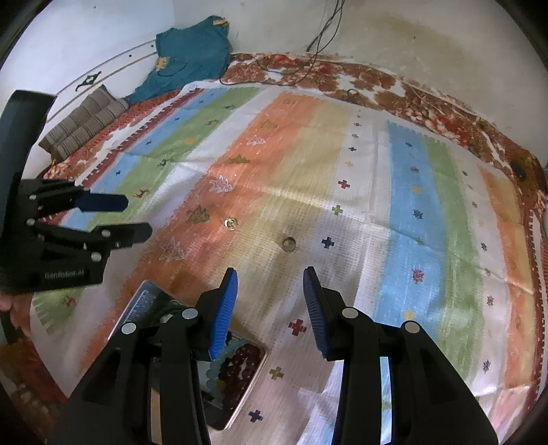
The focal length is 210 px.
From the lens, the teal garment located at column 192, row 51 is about 65.7 cm away.
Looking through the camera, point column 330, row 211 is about 30.0 cm away.
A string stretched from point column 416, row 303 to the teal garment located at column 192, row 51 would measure 113.2 cm.
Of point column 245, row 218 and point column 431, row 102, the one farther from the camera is point column 431, row 102.
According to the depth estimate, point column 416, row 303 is 21.8 cm from the camera.
